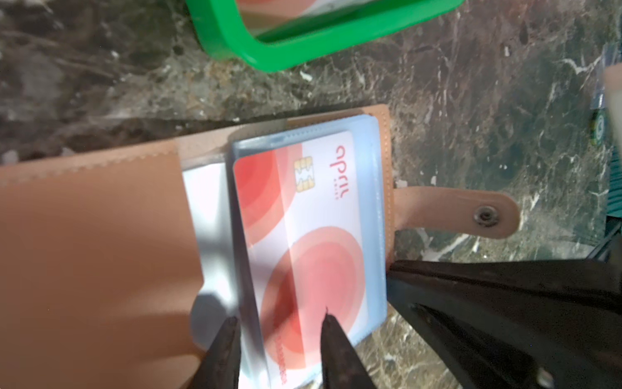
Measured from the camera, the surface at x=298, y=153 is 10 cm away.
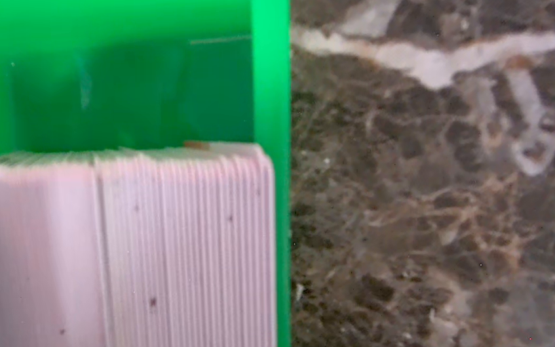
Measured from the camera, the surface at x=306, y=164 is 11 cm away.
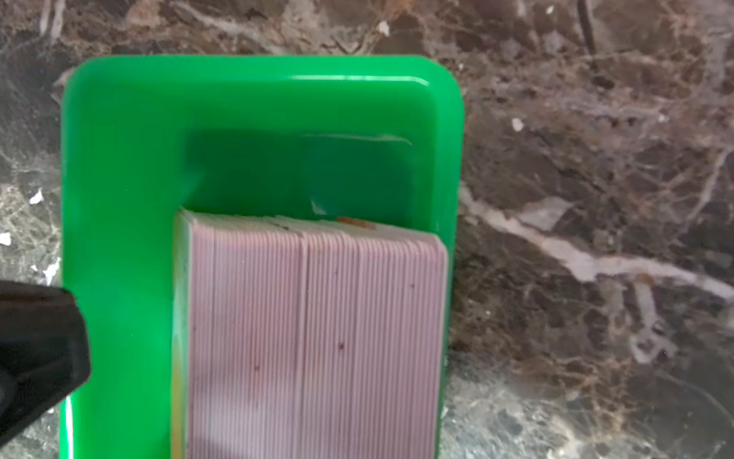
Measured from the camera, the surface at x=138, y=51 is 15 cm away.
